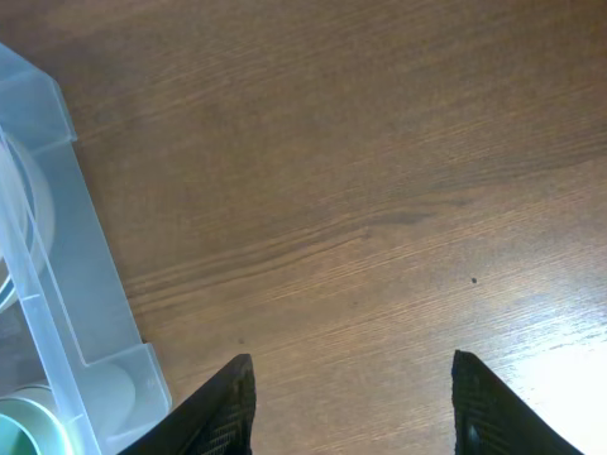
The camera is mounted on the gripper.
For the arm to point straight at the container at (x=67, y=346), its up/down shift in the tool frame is 11.1cm down.
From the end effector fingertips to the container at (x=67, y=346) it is 25.3cm.
